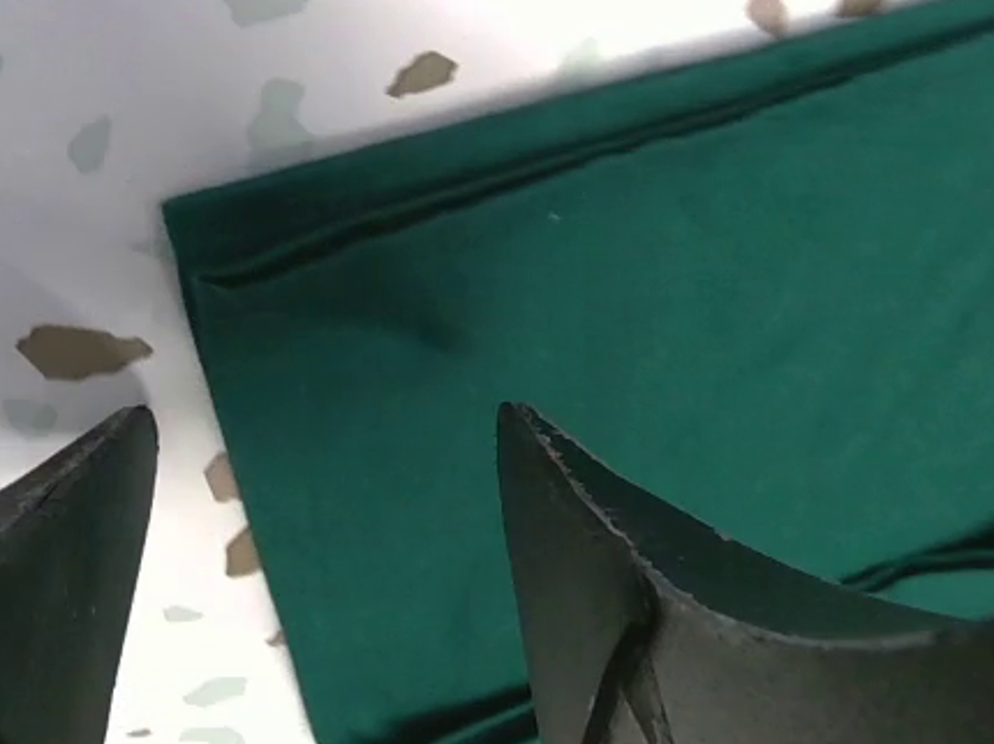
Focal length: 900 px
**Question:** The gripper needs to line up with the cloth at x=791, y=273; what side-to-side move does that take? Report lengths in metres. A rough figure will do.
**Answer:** right by 0.09 metres

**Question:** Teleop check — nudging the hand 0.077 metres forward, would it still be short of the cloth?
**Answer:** nope

